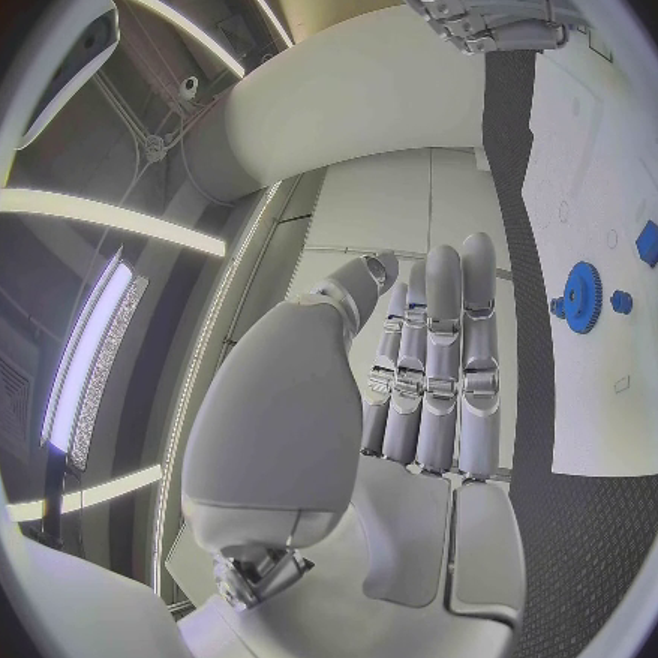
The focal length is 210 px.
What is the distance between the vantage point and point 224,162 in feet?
4.953

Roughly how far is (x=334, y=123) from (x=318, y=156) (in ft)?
0.925

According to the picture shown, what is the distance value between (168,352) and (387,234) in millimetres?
1956

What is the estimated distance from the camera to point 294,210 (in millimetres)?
2142

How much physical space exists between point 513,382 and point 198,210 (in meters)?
2.682

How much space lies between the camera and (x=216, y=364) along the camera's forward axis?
64.84 inches

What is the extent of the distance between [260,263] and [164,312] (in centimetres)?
100.2

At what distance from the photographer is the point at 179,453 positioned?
1.289 metres

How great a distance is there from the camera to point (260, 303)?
1807mm

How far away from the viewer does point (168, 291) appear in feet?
4.975

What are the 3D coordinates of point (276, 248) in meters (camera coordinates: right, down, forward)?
(-0.537, -0.659, 1.988)

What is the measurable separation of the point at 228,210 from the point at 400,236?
182.4 centimetres

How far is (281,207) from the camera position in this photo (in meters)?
2.256

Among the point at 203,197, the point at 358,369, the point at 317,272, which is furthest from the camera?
the point at 203,197

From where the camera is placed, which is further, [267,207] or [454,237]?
[267,207]

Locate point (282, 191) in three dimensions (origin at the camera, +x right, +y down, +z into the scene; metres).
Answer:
(-0.579, -1.343, 2.258)

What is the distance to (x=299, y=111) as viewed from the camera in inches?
43.96

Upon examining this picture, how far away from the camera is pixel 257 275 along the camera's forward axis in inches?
76.90

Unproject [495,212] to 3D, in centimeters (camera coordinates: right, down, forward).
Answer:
(110.2, -64.8, 100.5)

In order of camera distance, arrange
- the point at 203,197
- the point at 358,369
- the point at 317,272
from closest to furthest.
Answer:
the point at 358,369
the point at 317,272
the point at 203,197

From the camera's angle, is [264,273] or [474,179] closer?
[474,179]

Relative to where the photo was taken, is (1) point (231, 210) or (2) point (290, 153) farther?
(1) point (231, 210)

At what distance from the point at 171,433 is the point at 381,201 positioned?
7.058 feet
